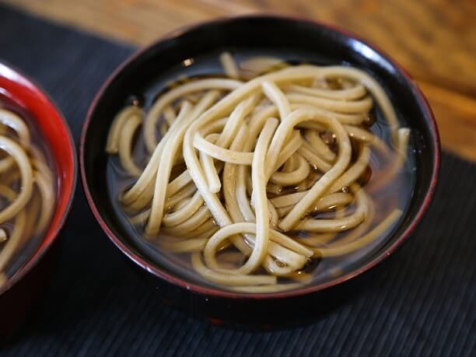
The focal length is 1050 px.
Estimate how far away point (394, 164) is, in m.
0.415
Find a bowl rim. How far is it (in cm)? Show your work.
Position in the image: (285, 293)
Edge pixels: (82, 175), (440, 156)
Size in the image = √((440 - 82)² + (175 - 156)²) = 359 px
True size ≈ 12.6 cm
Distance from the camera = focal length × true size / size in the image = 1050 × 12.6 / 359 = 36.9 cm
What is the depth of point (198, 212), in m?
0.394
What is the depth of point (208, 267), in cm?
38.5
